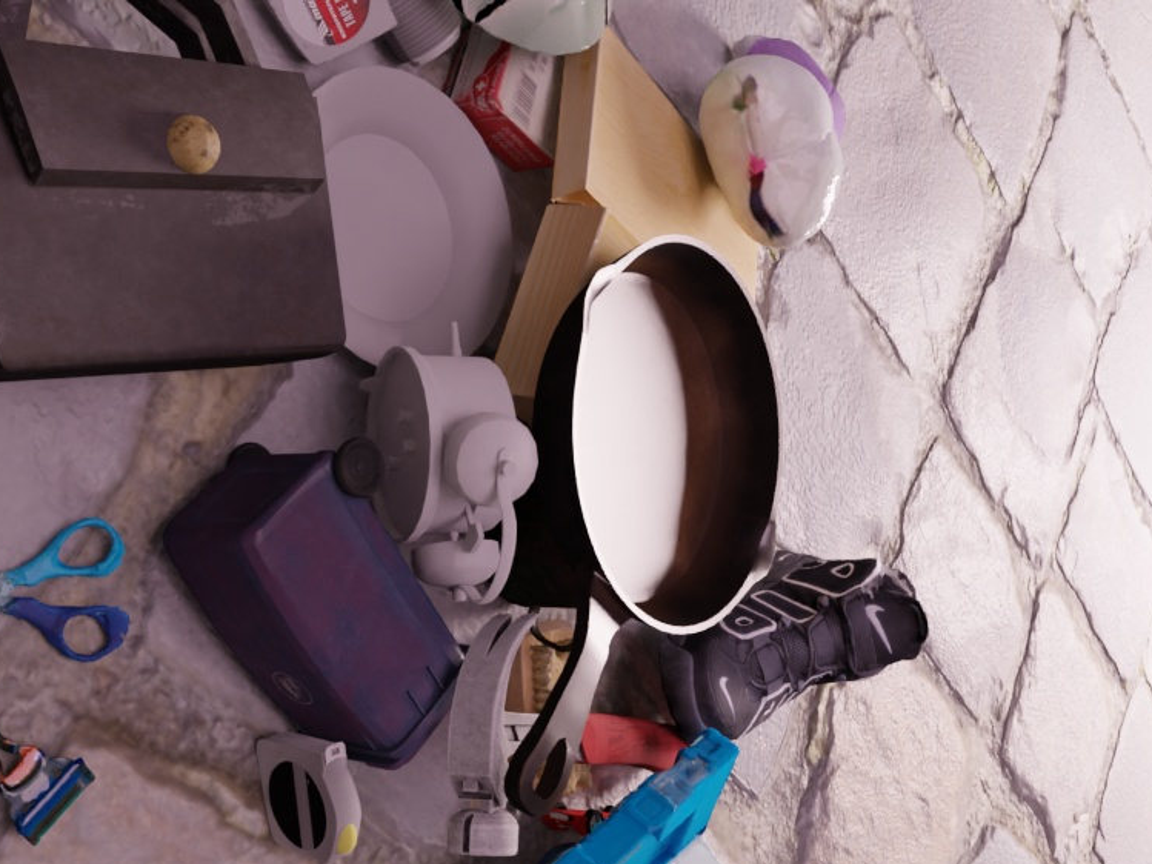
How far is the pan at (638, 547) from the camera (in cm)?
79.7
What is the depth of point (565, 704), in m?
0.870
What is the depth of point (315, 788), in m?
0.730
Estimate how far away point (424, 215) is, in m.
0.801
